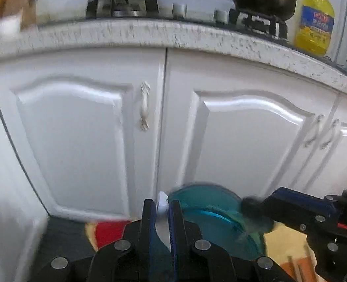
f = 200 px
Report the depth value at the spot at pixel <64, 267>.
That's 5.9 centimetres.

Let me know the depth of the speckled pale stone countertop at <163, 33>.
Roughly 31.3 centimetres.

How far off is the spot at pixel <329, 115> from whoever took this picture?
Estimated at 42.7 centimetres.

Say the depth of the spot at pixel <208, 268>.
Close to 6.5 centimetres.

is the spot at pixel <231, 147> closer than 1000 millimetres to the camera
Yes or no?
Yes.

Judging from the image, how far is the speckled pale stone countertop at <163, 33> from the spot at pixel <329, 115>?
Close to 45.9 centimetres.

